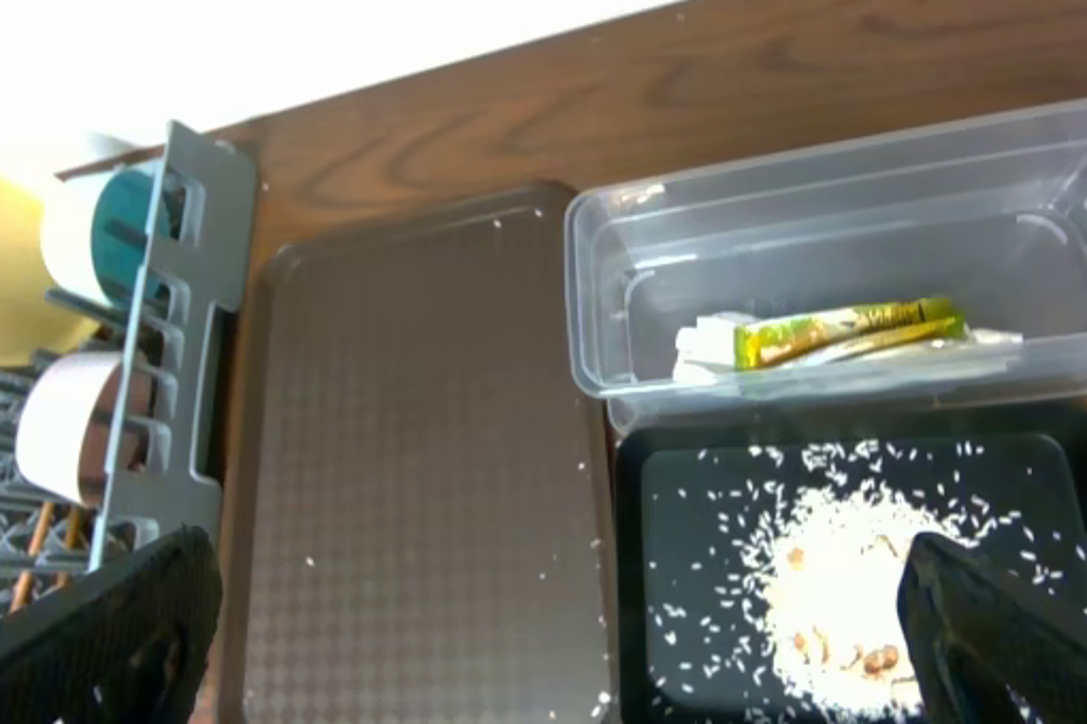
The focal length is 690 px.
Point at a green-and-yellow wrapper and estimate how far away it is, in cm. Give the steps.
Pixel: (776, 341)
Endpoints: (735, 350), (954, 306)
Size in the image = sqrt((954 - 735)^2 + (350 - 306)^2) = 223 px
Actual size: about 13.0 cm
Depth = focal length * actual size / size in the image = 690 * 13.0 / 223 = 40.2 cm
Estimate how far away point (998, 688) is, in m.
0.079
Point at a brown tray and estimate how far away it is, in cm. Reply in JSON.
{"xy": [416, 610], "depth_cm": 47.5}
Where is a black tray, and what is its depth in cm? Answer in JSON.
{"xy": [1071, 497], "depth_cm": 38.3}
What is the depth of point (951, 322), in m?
0.401
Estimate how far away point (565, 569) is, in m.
0.454
